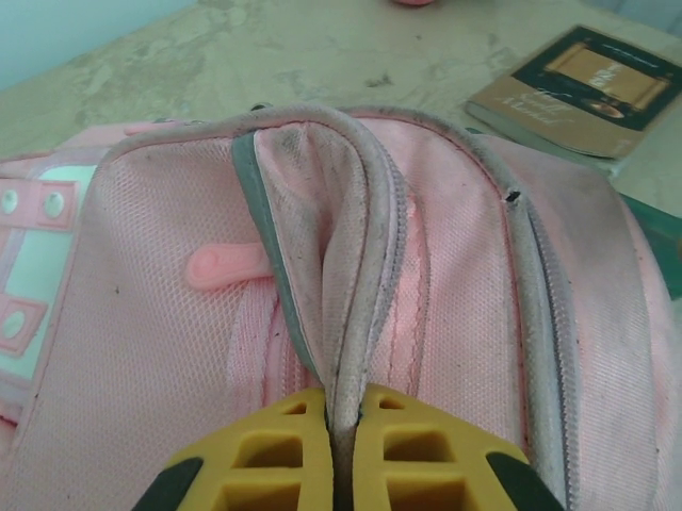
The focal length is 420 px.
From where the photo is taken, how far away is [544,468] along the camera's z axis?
3.26 inches

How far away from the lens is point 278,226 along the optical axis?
0.104 metres

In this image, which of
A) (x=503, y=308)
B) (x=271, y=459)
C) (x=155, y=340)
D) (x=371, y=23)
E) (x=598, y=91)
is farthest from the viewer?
(x=371, y=23)

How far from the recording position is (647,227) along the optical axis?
0.309 meters

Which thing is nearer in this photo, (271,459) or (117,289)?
(271,459)

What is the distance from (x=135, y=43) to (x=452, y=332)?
1.686 ft

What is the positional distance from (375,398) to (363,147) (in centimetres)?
5.3

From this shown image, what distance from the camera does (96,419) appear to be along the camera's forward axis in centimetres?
11.6

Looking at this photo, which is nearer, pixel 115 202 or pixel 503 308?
pixel 503 308

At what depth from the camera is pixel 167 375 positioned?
114 millimetres

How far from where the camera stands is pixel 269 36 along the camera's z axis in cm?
47.5

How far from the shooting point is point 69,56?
0.459 metres

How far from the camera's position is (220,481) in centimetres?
5.8

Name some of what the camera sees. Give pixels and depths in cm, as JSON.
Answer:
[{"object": "dark book", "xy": [591, 85], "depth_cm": 41.2}]

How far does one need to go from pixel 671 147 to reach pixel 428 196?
413 millimetres

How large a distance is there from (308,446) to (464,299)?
5.0 centimetres

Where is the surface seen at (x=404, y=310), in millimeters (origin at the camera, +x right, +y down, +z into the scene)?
(16, 13, 98)

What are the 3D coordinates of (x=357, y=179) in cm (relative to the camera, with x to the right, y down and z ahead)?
(0.4, -1.6, 8.9)
